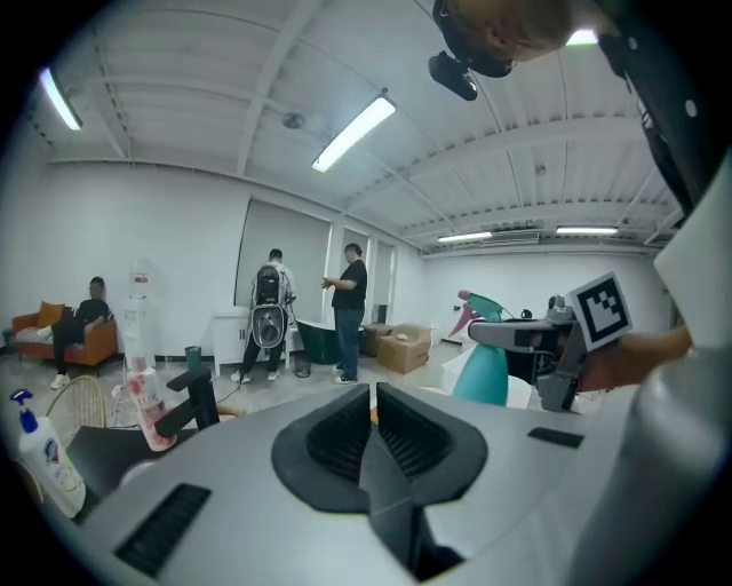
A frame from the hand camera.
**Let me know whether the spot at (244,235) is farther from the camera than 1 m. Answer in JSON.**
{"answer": true}

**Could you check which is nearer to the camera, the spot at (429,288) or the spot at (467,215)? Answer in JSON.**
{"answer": "spot at (467,215)"}

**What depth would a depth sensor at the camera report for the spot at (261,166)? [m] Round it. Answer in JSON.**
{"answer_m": 2.0}

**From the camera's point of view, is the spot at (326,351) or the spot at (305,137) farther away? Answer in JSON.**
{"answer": "spot at (326,351)"}

